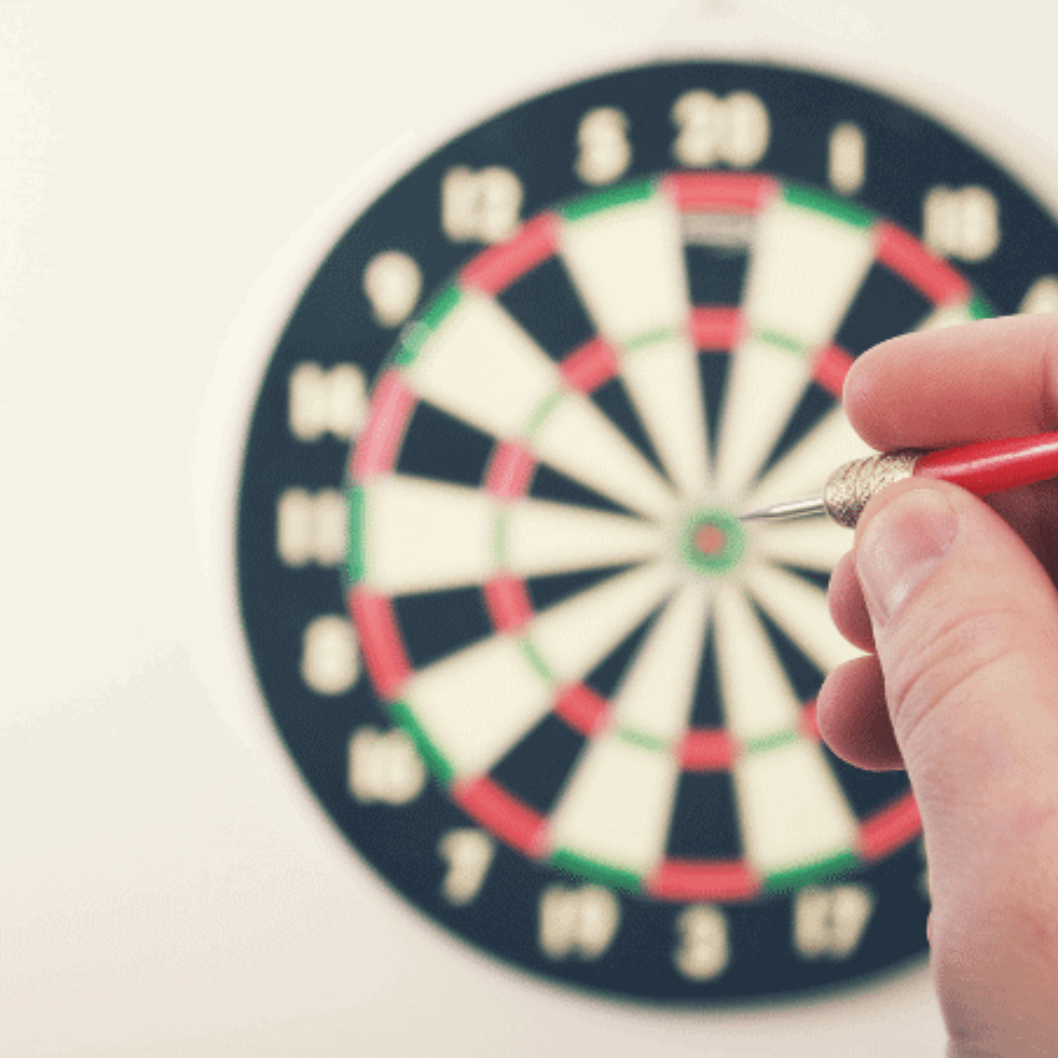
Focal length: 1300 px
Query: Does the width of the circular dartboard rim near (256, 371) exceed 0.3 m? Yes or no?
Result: Yes
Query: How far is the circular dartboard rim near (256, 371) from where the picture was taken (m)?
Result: 0.614
